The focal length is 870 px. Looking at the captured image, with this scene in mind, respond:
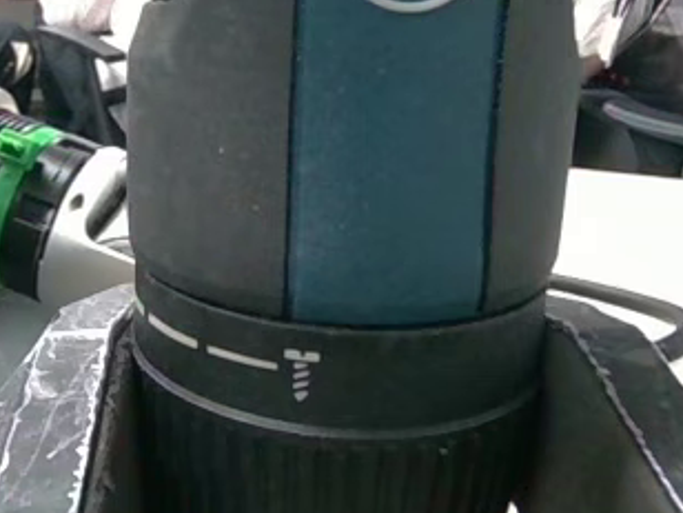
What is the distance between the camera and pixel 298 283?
2.65 inches

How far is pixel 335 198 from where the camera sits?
0.215 feet

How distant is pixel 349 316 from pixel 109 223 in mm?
193

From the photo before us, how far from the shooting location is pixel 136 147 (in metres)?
0.073

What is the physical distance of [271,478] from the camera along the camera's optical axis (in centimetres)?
7.3

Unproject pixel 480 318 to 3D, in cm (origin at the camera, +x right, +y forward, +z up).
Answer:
(1.1, 7.1, -0.5)

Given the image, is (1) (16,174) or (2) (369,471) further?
(1) (16,174)

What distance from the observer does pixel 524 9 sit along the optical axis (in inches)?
2.62

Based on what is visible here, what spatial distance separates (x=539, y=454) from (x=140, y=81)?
50 mm

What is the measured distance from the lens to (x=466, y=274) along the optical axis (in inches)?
2.73

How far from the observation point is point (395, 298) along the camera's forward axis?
0.068 m

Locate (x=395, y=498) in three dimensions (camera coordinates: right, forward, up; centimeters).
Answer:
(0.4, 7.5, -2.0)

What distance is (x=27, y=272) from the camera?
0.254 meters

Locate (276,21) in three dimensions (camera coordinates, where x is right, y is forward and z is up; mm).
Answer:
(-5, 63, 17)

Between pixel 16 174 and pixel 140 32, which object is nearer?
pixel 140 32

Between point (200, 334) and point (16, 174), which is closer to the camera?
point (200, 334)

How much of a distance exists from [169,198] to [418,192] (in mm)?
20

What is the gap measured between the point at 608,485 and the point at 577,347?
12 mm

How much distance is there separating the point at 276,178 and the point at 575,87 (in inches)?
1.06

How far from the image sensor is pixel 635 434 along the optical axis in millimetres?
68

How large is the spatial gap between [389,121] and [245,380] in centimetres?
2.3
